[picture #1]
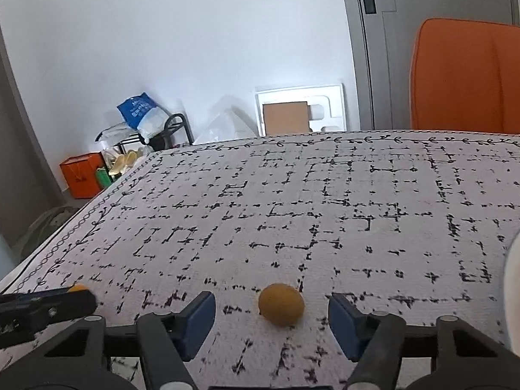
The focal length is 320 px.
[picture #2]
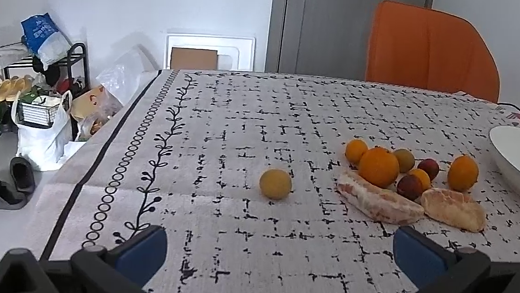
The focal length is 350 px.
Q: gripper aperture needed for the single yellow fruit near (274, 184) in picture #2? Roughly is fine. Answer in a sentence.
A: To fit around the single yellow fruit near (274, 184) in picture #2, the fingers should spread 3 centimetres.
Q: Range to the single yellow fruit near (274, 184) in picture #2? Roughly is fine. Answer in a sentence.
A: From the lens, the single yellow fruit near (274, 184) in picture #2 is about 30 centimetres away.
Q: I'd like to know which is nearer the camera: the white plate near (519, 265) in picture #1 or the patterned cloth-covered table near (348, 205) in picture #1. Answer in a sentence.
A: Looking at the white plate near (519, 265) in picture #1 and the patterned cloth-covered table near (348, 205) in picture #1, the camera sits closer to the white plate.
